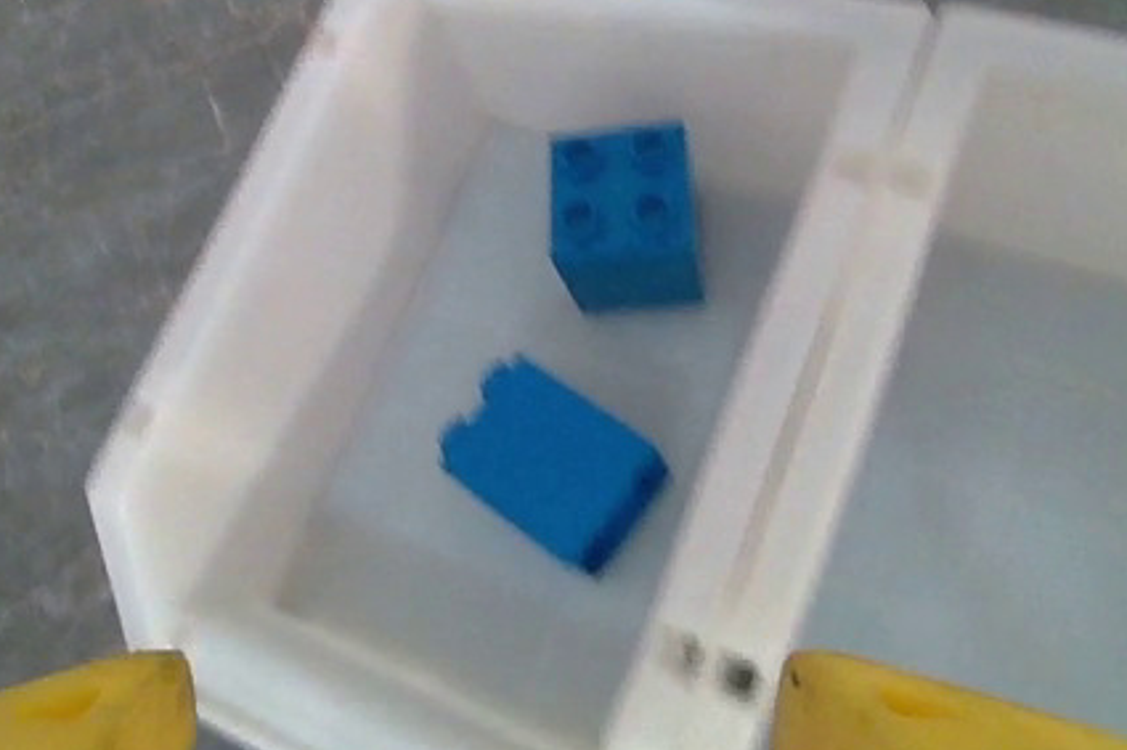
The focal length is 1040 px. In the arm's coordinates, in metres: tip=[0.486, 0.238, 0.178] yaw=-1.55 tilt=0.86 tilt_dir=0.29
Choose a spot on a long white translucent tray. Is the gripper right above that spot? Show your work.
Long white translucent tray: pixel (486, 698)
Going straight down, the gripper lands at: (633, 706)
Offset right in the picture ≈ -0.047 m
Offset up in the picture ≈ 0.002 m
Picture right, in the arm's axes = (cos(yaw), sin(yaw)) = (cos(-1.55), sin(-1.55)) = (0.021, -1.000)
Picture up, in the arm's axes = (-sin(yaw), cos(yaw)) = (1.000, 0.021)
Move = offset right * picture right + offset up * picture up = -0.047 * (0.021, -1.000) + 0.002 * (1.000, 0.021) = (0.001, 0.047) m
Goal = tip + move = (0.486, 0.238) + (0.001, 0.047) = (0.487, 0.285) m
Distance to move = sqrt(0.001^2 + 0.047^2) = 0.047 m
Lined up (within 0.02 m)? 0.047 >= 0.02, so no
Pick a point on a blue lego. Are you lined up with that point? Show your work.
Blue lego: pixel (539, 454)
Going straight down, the gripper lands at: (633, 706)
Offset right in the picture ≈ -0.025 m
Offset up in the picture ≈ 0.052 m
Picture right, in the arm's axes = (cos(yaw), sin(yaw)) = (cos(-1.55), sin(-1.55)) = (0.021, -1.000)
Picture up, in the arm's axes = (-sin(yaw), cos(yaw)) = (1.000, 0.021)
Move = offset right * picture right + offset up * picture up = -0.025 * (0.021, -1.000) + 0.052 * (1.000, 0.021) = (0.051, 0.026) m
Goal = tip + move = (0.486, 0.238) + (0.051, 0.026) = (0.537, 0.264) m
Distance to move = sqrt(0.051^2 + 0.026^2) = 0.057 m
Lined up (within 0.02 m)? 0.057 >= 0.02, so no
